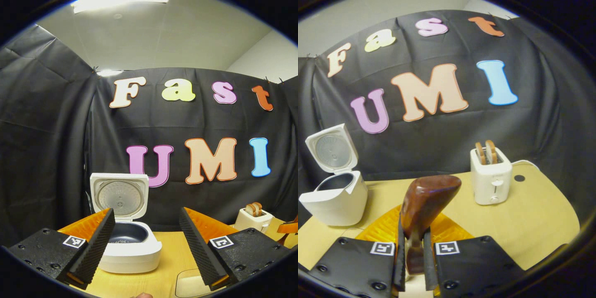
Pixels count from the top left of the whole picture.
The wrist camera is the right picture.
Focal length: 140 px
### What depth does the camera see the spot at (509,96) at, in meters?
Around 0.634 meters

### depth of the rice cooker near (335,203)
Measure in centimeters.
Around 26.2 centimeters

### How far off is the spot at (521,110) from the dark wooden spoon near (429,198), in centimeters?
Around 78.7 centimeters

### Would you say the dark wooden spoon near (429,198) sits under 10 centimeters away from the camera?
Yep

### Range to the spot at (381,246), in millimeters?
Around 54 millimeters

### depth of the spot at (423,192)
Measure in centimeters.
Around 6.8 centimeters

